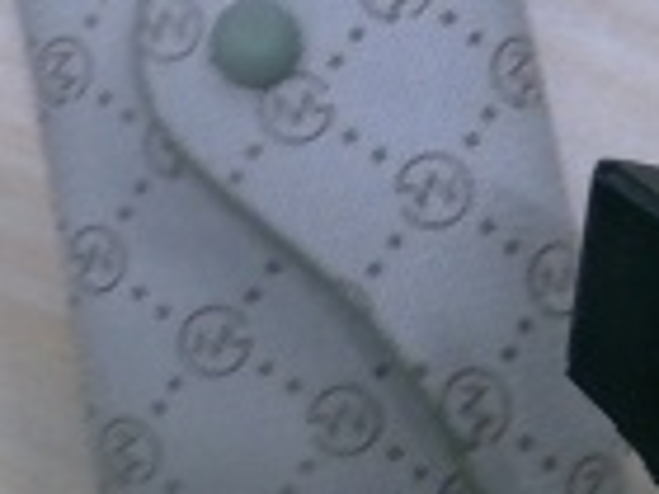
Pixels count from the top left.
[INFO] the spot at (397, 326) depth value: 12 cm
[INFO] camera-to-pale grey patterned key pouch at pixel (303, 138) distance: 12 cm
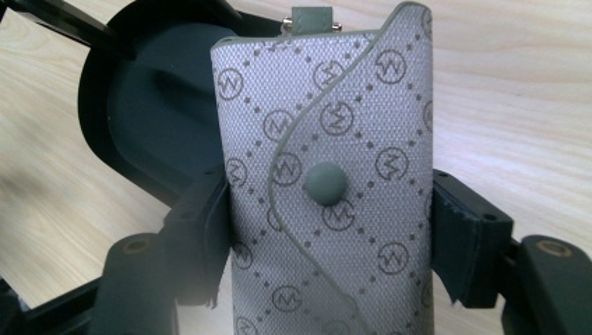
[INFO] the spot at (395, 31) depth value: 7 cm
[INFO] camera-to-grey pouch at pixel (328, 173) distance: 7 cm
